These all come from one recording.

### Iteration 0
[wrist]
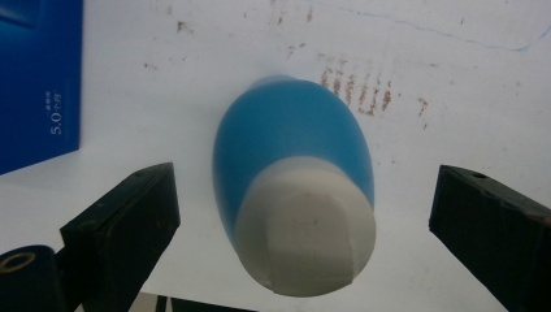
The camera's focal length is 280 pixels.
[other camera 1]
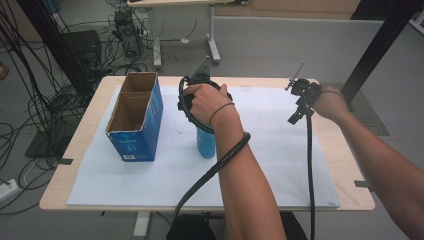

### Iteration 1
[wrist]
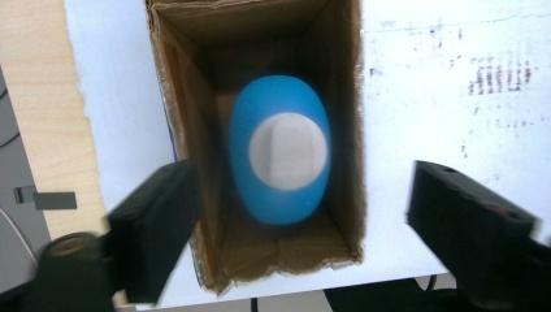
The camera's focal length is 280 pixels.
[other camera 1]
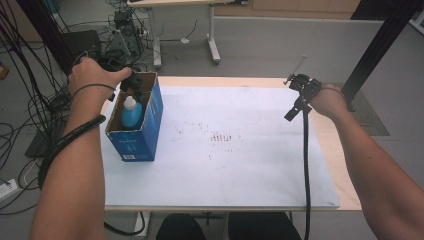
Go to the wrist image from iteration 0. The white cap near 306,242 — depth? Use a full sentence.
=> From the lens, the white cap near 306,242 is about 0.055 meters away.
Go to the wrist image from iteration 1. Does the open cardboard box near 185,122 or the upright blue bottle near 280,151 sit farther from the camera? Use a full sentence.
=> Comparing the open cardboard box near 185,122 with the upright blue bottle near 280,151, the object at greater depth is the open cardboard box.
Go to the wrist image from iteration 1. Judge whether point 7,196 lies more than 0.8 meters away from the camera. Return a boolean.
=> True
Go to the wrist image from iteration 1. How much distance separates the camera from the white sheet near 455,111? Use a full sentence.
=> The camera sees the white sheet near 455,111 at a depth of 0.318 meters.
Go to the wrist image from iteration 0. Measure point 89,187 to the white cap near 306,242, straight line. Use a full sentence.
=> Going straight from point 89,187 to the white cap near 306,242 covers 0.266 meters.
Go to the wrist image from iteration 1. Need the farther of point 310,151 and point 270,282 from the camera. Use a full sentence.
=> Comparing how far point 310,151 and point 270,282 are from the camera, the farther is point 270,282.
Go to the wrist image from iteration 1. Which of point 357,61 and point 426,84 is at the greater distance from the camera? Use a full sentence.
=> Of point 357,61 and point 426,84, the more remote from the camera is point 426,84.
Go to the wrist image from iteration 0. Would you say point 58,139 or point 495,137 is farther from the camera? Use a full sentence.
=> Checking point 58,139 against point 495,137, the farther from the camera turns out to be point 495,137.
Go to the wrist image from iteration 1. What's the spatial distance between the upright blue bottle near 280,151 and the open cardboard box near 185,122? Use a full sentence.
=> The real-world distance between the upright blue bottle near 280,151 and the open cardboard box near 185,122 is approximately 0.065 meters.
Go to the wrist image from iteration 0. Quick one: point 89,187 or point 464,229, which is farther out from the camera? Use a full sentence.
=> Of point 464,229 and point 89,187, the one farther from the camera is point 89,187.
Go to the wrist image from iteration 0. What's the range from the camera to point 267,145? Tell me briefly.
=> The depth of point 267,145 is 0.076 meters.
